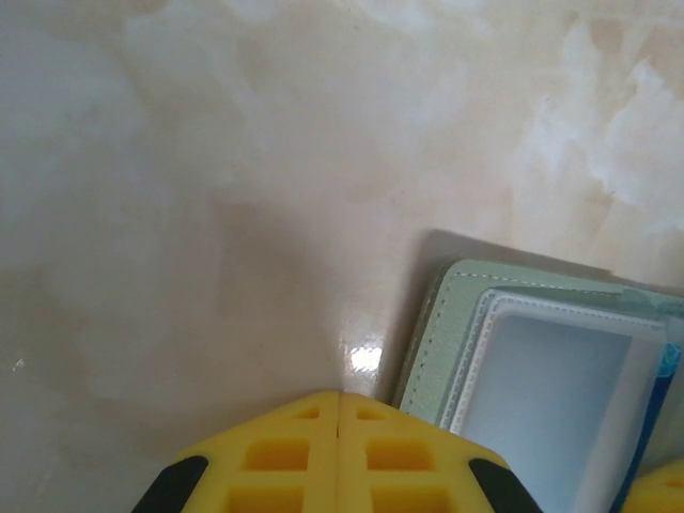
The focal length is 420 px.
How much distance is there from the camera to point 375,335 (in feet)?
0.300

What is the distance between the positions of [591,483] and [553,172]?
9.4 centimetres

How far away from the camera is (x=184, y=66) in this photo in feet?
0.218

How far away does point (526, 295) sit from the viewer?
0.322 feet

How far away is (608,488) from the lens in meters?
0.126

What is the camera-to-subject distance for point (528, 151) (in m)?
0.092

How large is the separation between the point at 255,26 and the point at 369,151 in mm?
29

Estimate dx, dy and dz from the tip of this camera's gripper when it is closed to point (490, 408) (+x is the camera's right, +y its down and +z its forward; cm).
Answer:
(3.7, 0.2, 0.9)

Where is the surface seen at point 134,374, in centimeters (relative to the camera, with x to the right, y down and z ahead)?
(-3.7, 2.1, 7.7)

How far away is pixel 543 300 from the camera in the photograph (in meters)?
0.100

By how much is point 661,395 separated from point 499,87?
0.104 meters

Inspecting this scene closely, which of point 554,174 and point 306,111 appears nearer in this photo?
point 306,111

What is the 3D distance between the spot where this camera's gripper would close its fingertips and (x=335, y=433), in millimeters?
22

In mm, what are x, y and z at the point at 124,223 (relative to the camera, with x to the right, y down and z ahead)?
(-35, -6, 70)

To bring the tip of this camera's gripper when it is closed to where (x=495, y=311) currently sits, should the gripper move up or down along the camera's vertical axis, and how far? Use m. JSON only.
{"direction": "up", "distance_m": 0.023}

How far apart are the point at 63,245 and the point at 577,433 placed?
132 millimetres

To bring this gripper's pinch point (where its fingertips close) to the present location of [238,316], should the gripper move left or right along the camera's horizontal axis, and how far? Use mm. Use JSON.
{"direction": "left", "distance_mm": 19}

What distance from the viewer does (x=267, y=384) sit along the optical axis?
8.6cm

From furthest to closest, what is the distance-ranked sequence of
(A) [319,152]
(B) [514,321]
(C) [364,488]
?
(B) [514,321] > (A) [319,152] > (C) [364,488]

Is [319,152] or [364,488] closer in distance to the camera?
[364,488]

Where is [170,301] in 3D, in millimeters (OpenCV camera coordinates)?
(-30, 8, 75)

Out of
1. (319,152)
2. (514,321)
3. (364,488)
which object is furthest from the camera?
(514,321)

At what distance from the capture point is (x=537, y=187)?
9.6 cm

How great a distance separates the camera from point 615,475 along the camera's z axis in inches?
4.94

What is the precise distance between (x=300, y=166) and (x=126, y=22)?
3.4 centimetres

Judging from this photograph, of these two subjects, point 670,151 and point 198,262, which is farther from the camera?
point 670,151
